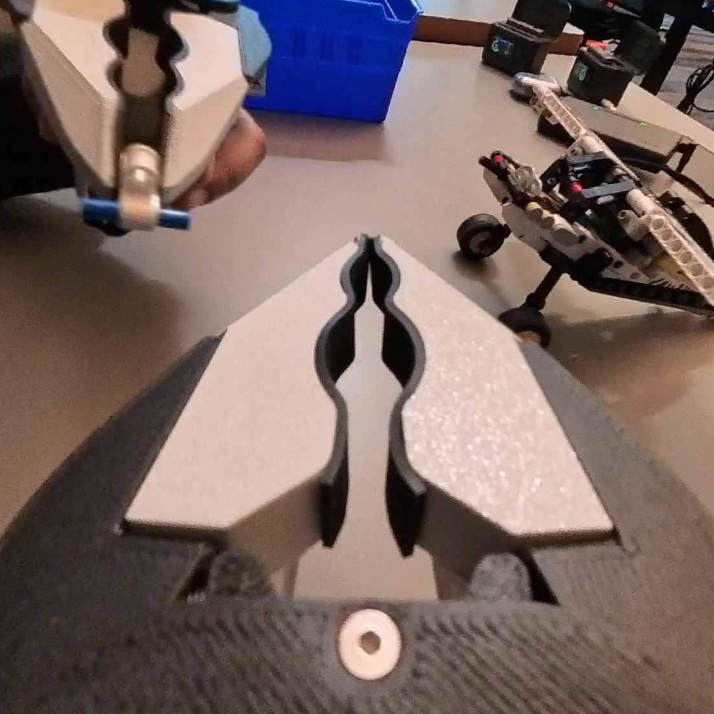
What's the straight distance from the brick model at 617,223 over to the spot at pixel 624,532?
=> 238 mm
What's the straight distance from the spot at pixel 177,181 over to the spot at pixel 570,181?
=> 207 mm
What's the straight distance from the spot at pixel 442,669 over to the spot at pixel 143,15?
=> 228 mm
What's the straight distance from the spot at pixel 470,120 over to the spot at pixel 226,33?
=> 390 mm
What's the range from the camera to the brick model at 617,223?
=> 260 mm
